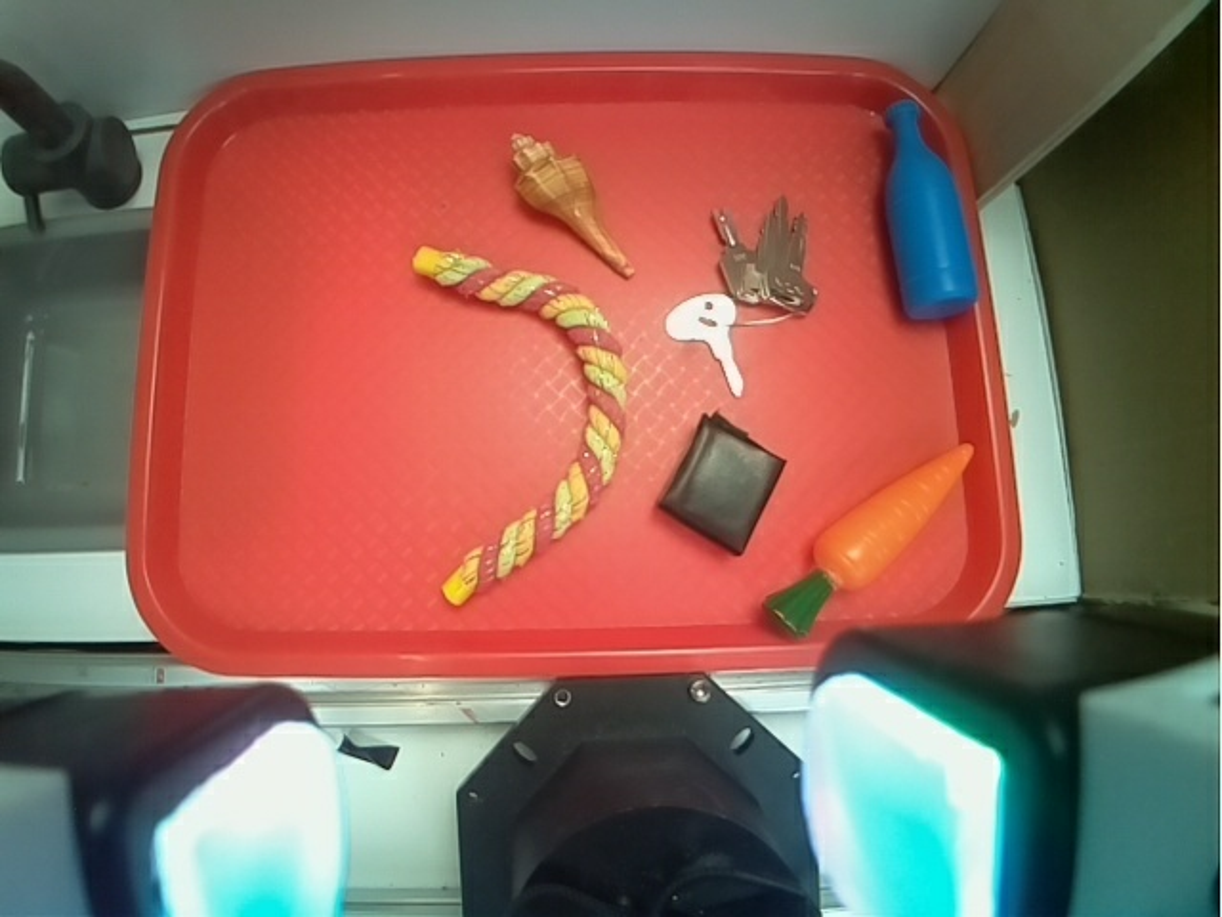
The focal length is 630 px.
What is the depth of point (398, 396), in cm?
29.2
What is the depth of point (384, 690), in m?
0.278
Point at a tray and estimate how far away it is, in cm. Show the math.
Location: (346, 497)
Edge pixels: (139, 372), (997, 362)
Span in the image = sqrt((997 - 139)**2 + (372 - 362)**2) = 858 px
Real span ~ 39.8 cm
Distance from the camera = focal length * real span / span in the image = 630 * 39.8 / 858 = 29.2 cm
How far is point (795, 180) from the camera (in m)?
0.312
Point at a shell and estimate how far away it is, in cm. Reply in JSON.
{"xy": [568, 197], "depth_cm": 29.3}
